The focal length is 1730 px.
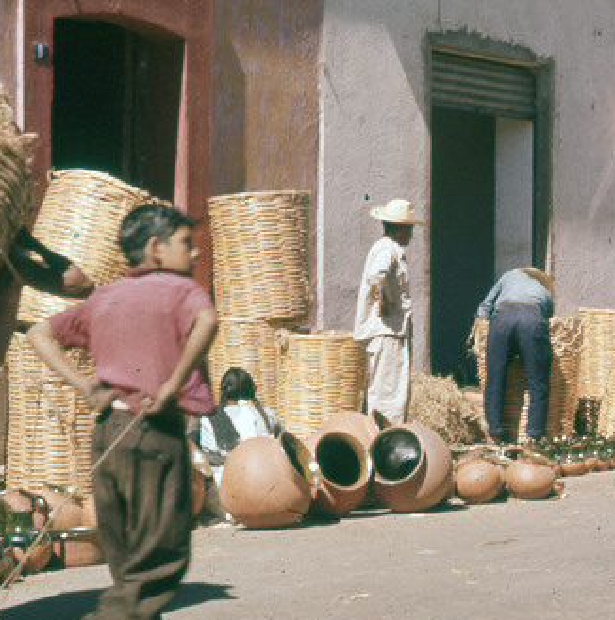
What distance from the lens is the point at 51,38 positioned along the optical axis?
12538mm

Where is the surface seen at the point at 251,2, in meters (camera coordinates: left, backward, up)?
(0.45, -14.23, 2.50)

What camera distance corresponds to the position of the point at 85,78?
14.1 metres

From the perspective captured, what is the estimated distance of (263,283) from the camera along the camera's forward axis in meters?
13.2

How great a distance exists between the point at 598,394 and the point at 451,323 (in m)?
5.41

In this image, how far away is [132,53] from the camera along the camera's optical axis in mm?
13845

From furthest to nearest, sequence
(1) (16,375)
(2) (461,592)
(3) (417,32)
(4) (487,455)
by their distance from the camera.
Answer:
(3) (417,32) > (4) (487,455) > (1) (16,375) > (2) (461,592)

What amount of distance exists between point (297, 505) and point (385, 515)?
109 centimetres

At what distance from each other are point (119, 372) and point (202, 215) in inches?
293

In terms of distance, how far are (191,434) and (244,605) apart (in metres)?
3.36

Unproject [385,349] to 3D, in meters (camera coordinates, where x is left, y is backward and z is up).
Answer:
(-0.62, -13.65, -0.31)

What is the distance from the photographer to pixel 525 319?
1481cm

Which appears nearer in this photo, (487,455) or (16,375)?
(16,375)

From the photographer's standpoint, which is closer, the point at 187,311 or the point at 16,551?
the point at 187,311

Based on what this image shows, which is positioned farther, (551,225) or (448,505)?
(551,225)

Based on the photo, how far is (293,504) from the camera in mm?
10602

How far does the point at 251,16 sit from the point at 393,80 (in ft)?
6.40

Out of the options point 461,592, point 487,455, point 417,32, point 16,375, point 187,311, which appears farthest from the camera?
point 417,32

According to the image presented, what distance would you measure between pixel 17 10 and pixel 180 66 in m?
1.70

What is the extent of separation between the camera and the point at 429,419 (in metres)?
14.2

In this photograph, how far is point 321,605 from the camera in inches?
321

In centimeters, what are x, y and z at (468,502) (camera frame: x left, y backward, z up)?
(-114, -1225, -136)

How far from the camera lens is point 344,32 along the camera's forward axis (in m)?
15.1
